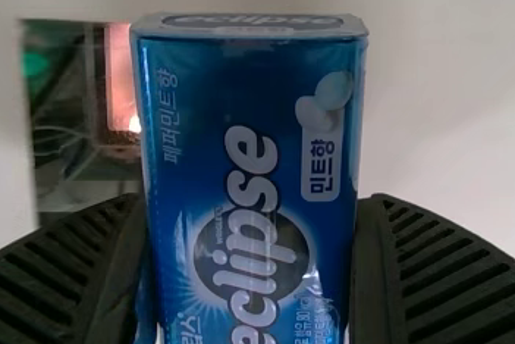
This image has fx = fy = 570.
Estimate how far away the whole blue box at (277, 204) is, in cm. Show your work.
True size ≈ 3.8 cm
Endpoints: (148, 203), (356, 206)
Size in pixels = √((356 − 148)² + (206 − 203)²) = 208 px
Distance = focal length × true size ÷ size in pixels = 570 × 3.8 ÷ 208 = 10.4 cm
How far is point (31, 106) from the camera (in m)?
0.139
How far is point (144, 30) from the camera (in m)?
0.093
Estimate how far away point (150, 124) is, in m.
0.098
